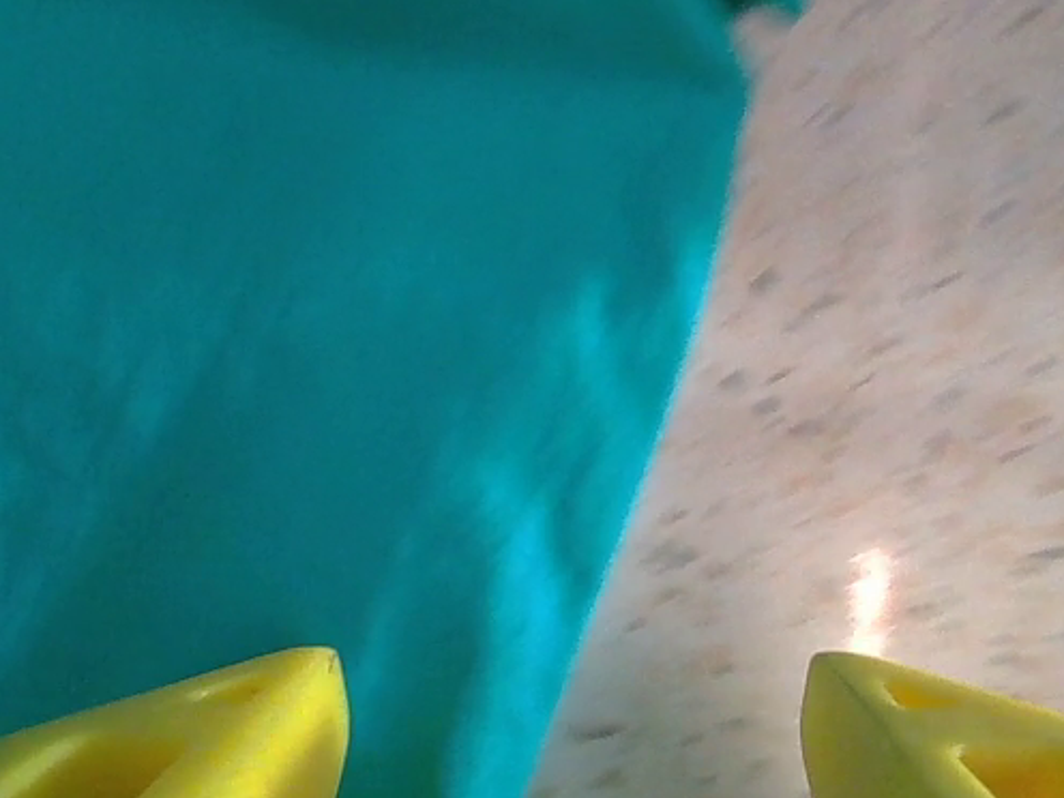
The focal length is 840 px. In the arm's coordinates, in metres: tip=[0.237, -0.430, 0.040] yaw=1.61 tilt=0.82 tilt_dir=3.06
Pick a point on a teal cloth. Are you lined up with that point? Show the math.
Teal cloth: at (301, 191)
Spot straight below the gripper: (554, 694)
Error right in the image ≈ -0.040 m
Error up in the image ≈ 0.073 m
Image right, in the arm's axes = (cos(yaw), sin(yaw)) = (cos(1.61), sin(1.61)) = (-0.039, 0.999)
Image up, in the arm's axes = (-sin(yaw), cos(yaw)) = (-0.999, -0.039)
Move = error right × image right + error up × image up = -0.040 × (-0.039, 0.999) + 0.073 × (-0.999, -0.039) = (-0.071, -0.043) m
Target = tip + move = (0.237, -0.430) + (-0.071, -0.043) = (0.166, -0.473) m
Length of the move = √((-0.071)² + (-0.043)²) = 0.083 m
Lined up (within 0.02 m)? 0.083 ≥ 0.02, so no
